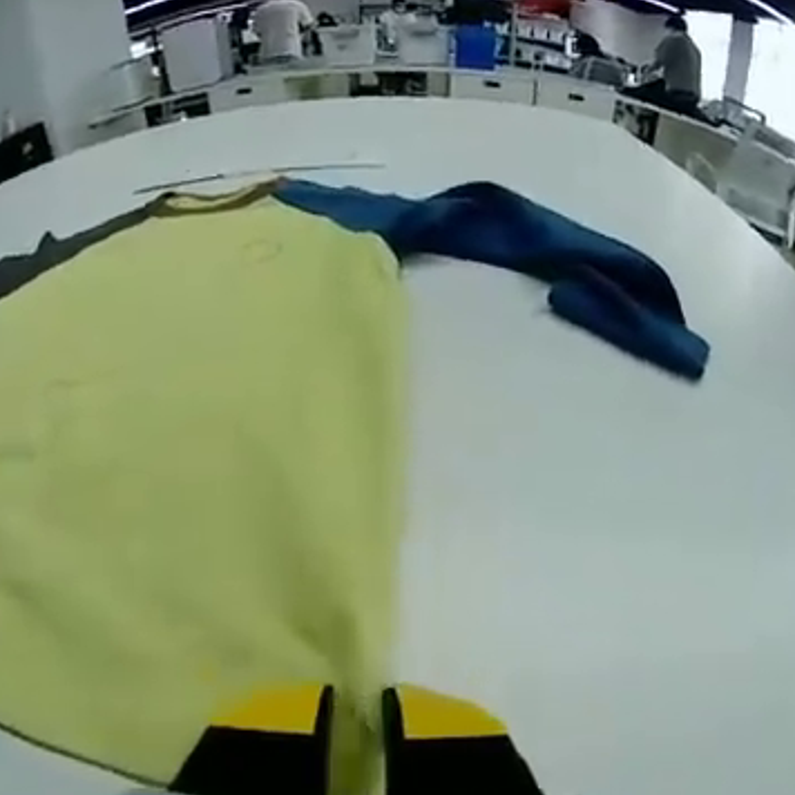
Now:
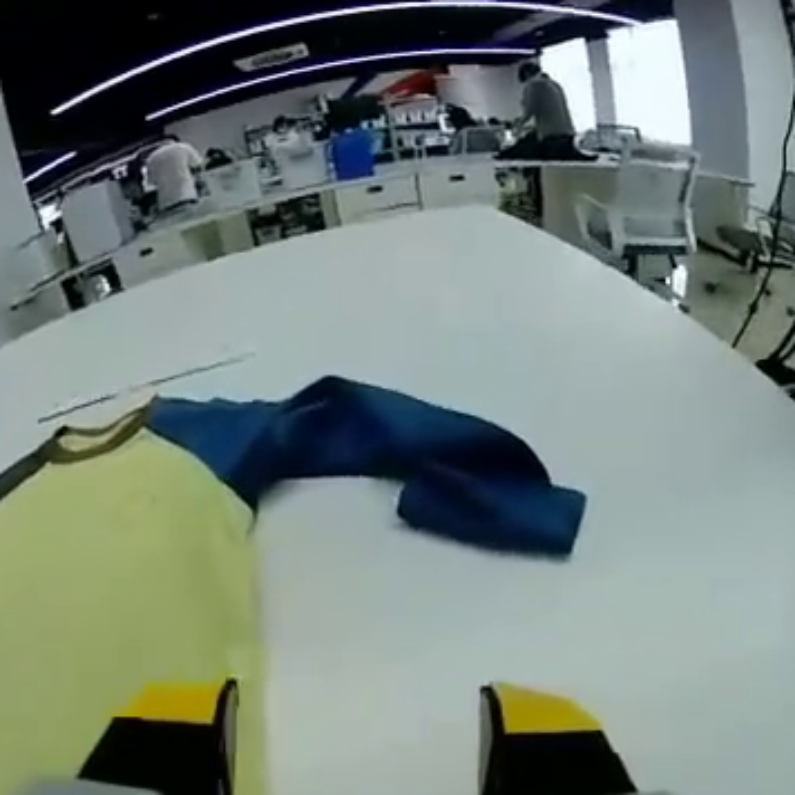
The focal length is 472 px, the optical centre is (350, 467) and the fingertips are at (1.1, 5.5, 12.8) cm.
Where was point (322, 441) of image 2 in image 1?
[473, 229]
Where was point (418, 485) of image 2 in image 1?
[570, 284]
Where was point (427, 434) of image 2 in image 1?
[583, 245]
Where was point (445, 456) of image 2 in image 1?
[599, 266]
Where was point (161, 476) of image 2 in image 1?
[290, 232]
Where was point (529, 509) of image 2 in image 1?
[667, 332]
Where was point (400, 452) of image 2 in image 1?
[555, 254]
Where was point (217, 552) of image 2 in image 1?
[359, 290]
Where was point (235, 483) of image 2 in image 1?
[382, 239]
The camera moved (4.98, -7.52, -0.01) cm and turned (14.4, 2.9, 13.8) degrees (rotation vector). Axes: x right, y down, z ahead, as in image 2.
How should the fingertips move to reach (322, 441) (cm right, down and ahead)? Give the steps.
Same point in image 1: (473, 229)
Lens distortion: too large to triangulate
Depth by eye ≈ 29.7 cm
Right of the camera = (x − centre x) × depth / focal length = (322 − 350) × 29.7 / 472 = -1.8 cm
Down from the camera = (y − centre y) × depth / focal length = (441 − 467) × 29.7 / 472 = -1.6 cm
From the fingertips = (right, down, depth) − fingertips = (-1.8, -1.6, 29.7) − (1.1, 5.5, 12.8) = (-2.9, -7.1, 16.9) cm
Would closing now pinch that exact spot? no
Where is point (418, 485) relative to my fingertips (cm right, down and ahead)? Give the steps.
Same point in image 1: (570, 284)
Lens distortion: too large to triangulate
Depth by eye ≈ 24.9 cm
Right of the camera = (x − centre x) × depth / focal length = (418 − 350) × 24.9 / 472 = 3.6 cm
Down from the camera = (y − centre y) × depth / focal length = (485 − 467) × 24.9 / 472 = 0.9 cm
From the fingertips = (right, down, depth) − fingertips = (3.6, 0.9, 24.9) − (1.1, 5.5, 12.8) = (2.5, -4.6, 12.1) cm
Would closing now pinch that exact spot? no
